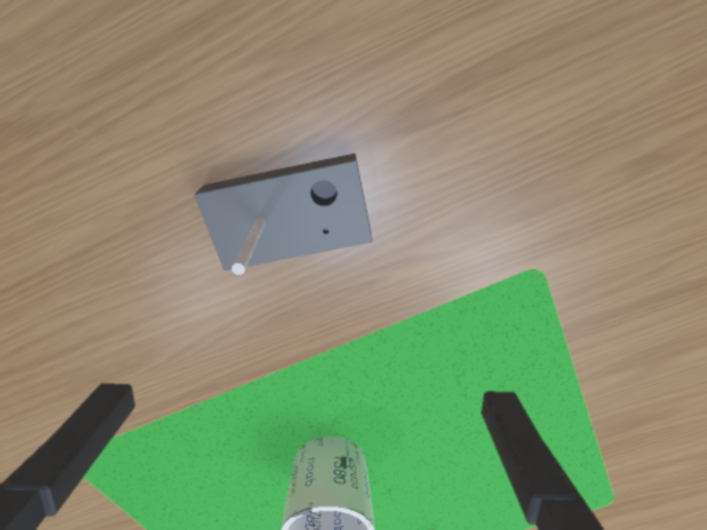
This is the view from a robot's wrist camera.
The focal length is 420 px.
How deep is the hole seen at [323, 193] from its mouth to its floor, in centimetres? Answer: 1.8 centimeters
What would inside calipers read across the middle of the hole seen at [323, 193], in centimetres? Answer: 1.8 centimeters
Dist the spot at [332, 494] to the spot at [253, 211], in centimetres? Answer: 24.2 centimeters
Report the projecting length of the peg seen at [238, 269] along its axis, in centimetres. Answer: 6.8 centimeters
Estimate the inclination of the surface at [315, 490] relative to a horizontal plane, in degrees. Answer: 87°
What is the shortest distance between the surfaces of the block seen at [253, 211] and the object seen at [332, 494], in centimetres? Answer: 20.0 centimeters
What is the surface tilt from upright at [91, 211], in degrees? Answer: 90°
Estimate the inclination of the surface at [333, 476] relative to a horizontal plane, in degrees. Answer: 87°
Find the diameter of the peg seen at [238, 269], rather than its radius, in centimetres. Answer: 0.7 centimeters
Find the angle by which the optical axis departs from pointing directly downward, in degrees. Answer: 27°
